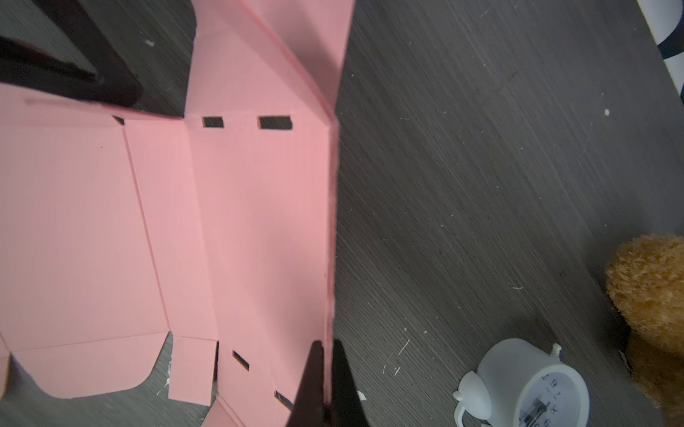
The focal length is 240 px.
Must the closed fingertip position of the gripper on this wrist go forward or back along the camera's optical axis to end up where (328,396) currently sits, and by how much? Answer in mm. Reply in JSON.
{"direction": "back", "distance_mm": 29}

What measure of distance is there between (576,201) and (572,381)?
0.550 ft

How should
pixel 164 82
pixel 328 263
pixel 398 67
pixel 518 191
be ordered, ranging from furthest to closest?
1. pixel 518 191
2. pixel 398 67
3. pixel 164 82
4. pixel 328 263

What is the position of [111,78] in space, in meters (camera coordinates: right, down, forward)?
(-0.096, -0.058, 0.108)

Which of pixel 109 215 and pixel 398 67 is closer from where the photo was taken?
pixel 109 215

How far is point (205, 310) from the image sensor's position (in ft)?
0.582

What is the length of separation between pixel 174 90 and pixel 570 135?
15.07 inches

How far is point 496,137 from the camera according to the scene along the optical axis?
0.237 m

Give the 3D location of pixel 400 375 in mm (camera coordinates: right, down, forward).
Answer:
(70, 141, 225)

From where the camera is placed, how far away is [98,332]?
162 mm

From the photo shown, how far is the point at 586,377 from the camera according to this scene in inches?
10.66

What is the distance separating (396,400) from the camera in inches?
8.86

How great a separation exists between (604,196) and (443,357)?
0.249 m

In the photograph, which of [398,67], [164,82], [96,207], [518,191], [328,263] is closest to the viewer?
[328,263]

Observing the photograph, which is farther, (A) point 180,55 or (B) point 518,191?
(B) point 518,191

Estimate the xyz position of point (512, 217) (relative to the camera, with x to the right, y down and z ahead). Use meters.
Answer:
(0.190, 0.002, 0.244)

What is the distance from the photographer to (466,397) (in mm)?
229

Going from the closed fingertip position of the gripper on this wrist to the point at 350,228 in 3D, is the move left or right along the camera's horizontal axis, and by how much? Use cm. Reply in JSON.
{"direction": "right", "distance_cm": 2.2}

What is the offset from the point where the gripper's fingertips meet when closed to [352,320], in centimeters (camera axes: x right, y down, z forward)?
(2.4, 3.8, 11.9)

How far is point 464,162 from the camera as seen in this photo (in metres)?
0.231

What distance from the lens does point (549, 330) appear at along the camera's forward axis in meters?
0.258

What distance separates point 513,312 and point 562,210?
116 millimetres

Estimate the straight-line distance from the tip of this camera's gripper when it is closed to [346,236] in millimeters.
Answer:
122

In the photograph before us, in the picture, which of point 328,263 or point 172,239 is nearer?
point 328,263

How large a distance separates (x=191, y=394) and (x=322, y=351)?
170mm

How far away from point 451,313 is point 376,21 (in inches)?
10.32

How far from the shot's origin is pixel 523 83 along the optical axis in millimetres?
241
